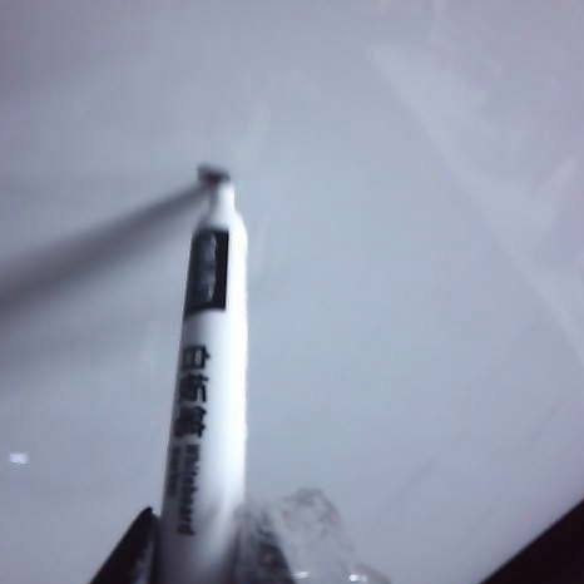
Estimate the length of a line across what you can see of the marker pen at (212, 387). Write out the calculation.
Actual span ≈ 1.3 cm
Opposite edges: (177, 384), (245, 391)
Span in the image = sqrt((245 - 177)^2 + (391 - 384)^2) = 68 px
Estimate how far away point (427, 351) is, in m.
0.208
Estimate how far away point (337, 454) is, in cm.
24.3
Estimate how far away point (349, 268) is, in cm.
18.5
